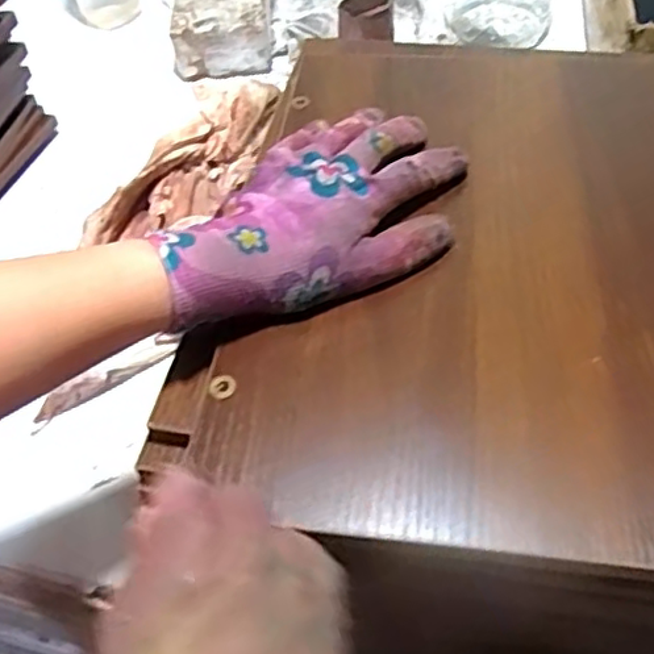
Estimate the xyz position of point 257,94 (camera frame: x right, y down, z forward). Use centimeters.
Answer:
(-6.6, -22.4, 67.9)

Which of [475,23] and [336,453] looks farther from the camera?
[475,23]

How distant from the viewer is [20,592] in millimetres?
512

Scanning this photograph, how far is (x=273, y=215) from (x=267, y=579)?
17.4 cm

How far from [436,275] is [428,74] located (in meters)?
0.185

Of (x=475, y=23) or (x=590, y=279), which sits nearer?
(x=590, y=279)

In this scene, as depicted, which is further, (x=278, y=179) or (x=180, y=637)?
(x=278, y=179)

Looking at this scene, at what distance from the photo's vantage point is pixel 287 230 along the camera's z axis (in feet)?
1.193

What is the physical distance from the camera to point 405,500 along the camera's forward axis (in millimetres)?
321

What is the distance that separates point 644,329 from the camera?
36.0cm

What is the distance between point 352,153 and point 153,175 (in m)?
0.246

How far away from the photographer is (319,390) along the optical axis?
357 millimetres

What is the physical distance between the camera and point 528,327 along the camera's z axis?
0.368m

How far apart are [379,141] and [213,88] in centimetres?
29.4

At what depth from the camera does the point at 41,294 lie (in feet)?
1.042

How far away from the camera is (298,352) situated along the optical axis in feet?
1.213

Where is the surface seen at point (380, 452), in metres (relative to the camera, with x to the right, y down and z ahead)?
(0.024, 0.052, 0.336)

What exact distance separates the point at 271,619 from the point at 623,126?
35.5 cm

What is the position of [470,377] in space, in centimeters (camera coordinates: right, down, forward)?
(6.7, 2.1, 35.4)

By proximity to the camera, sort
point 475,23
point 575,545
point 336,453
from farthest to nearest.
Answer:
point 475,23, point 336,453, point 575,545

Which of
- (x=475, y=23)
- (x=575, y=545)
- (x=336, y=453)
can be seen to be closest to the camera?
(x=575, y=545)

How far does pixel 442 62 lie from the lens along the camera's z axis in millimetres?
514
